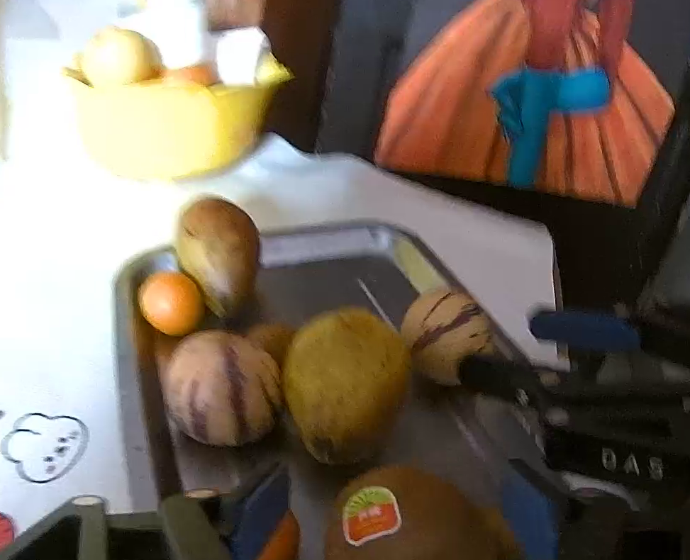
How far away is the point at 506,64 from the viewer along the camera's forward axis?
785mm

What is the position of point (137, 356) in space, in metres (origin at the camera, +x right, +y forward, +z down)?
(-0.103, 0.243, 0.035)

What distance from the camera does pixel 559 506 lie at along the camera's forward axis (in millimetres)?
97

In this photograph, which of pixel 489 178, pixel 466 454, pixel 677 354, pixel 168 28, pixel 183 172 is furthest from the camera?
pixel 489 178

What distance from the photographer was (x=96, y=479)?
0.625 ft

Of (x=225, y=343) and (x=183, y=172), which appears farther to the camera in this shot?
(x=183, y=172)

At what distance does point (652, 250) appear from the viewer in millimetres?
1124

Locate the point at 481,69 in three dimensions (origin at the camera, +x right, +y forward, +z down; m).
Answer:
(0.211, 0.783, -0.346)

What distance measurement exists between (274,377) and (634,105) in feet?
3.15

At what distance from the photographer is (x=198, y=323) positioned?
28.5cm

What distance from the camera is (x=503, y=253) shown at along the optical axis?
0.44 metres

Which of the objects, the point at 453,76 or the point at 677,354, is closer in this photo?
the point at 677,354

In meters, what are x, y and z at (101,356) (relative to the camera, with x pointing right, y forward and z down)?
(-0.129, 0.255, 0.037)

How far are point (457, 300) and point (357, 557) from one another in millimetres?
145

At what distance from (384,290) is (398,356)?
123mm

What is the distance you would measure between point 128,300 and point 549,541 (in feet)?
0.83

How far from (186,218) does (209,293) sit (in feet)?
0.15

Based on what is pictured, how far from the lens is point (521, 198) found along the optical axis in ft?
3.08

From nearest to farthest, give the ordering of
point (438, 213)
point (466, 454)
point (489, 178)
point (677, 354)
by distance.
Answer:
point (677, 354)
point (466, 454)
point (438, 213)
point (489, 178)

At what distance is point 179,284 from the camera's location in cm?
27.2

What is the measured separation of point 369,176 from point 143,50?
0.850 feet

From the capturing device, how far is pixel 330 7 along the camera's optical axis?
67.8 centimetres

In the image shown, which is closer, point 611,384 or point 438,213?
point 611,384
